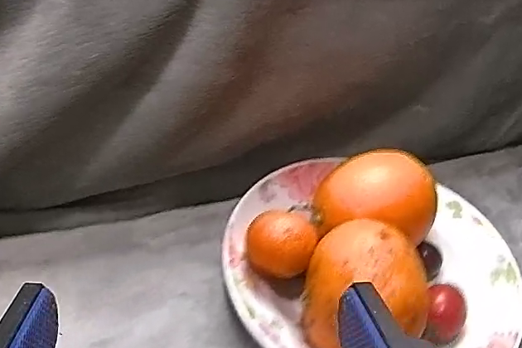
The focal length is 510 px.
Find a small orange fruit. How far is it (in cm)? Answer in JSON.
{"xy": [279, 238], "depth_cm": 24.5}
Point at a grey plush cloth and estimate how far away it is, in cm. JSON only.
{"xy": [44, 47], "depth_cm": 23.5}
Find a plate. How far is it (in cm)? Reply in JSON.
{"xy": [481, 268], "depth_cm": 27.4}
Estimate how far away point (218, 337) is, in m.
0.250
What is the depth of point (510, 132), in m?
0.405
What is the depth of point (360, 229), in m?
0.222
